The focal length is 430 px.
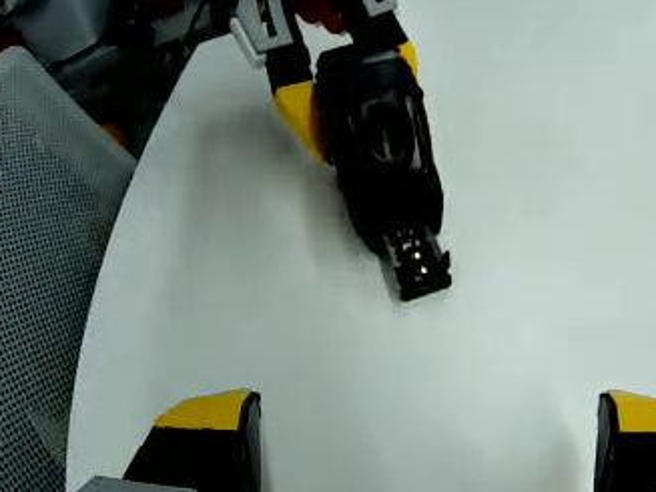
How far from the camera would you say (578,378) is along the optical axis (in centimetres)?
14.1

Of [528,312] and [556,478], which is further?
[528,312]

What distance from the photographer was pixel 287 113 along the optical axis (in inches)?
8.70

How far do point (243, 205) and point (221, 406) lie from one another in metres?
0.163

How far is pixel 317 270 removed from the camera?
8.20 inches

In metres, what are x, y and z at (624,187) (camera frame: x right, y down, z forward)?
(0.161, -0.028, 0.190)

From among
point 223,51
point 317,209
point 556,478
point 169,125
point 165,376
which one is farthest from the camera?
point 223,51

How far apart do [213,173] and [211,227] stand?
0.166 feet

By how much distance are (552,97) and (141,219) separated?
0.296m

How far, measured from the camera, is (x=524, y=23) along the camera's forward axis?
0.338 metres

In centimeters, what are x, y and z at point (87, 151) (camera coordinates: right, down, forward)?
(-20.7, -6.8, 31.1)

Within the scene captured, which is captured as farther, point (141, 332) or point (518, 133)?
point (518, 133)

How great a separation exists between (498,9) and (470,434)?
1.343 ft

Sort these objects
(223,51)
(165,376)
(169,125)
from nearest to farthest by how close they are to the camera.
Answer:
1. (165,376)
2. (169,125)
3. (223,51)

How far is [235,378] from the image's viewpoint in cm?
18.1

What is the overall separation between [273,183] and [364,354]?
12.6 cm

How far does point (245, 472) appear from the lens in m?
0.086

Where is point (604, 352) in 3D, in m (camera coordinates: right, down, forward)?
(0.109, 0.048, 0.144)

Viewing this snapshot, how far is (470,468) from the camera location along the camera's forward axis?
0.440 feet

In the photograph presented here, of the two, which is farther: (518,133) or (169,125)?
(169,125)

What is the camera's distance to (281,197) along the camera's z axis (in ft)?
0.812

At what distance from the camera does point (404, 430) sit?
5.92 inches

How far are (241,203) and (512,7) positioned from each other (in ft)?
1.151
